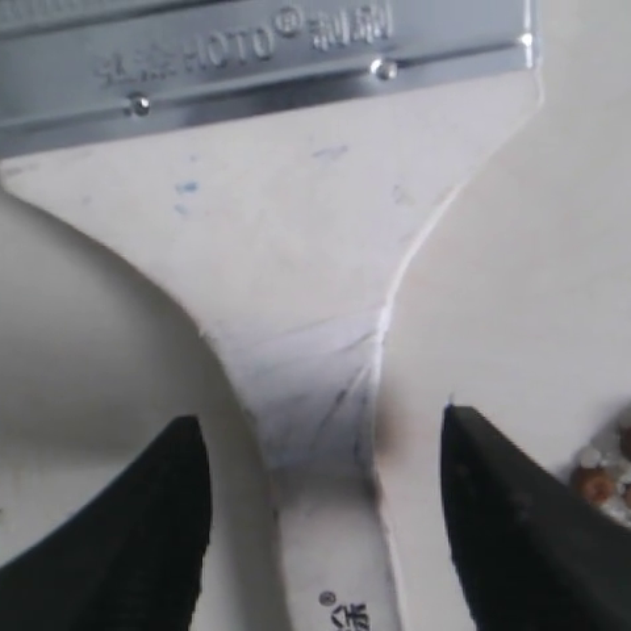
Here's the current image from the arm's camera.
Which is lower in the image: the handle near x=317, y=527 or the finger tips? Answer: In the image, the handle near x=317, y=527 appears lower than the finger tips.
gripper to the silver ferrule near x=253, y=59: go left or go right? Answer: Left, no doubt.
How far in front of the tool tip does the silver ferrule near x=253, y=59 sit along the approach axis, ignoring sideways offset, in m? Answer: About 0.01 m along the axis.
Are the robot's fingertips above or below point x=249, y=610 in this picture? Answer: The robot's fingertips appear above point x=249, y=610 in the picture.
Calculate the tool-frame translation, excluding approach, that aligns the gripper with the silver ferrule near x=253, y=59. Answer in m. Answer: Go 0.01 m left and 0.07 m up.
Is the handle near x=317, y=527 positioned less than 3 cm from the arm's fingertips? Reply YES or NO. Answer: YES.
